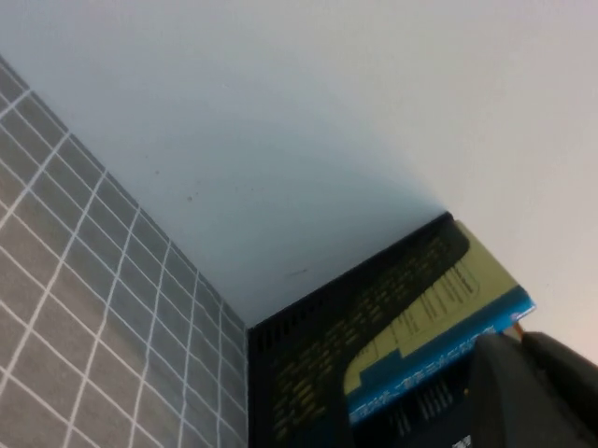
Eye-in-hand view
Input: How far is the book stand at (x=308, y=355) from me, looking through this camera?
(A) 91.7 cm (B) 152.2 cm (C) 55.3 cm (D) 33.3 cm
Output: C
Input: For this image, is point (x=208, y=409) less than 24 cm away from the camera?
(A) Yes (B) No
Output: B
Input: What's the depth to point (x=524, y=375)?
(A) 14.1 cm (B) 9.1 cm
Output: B
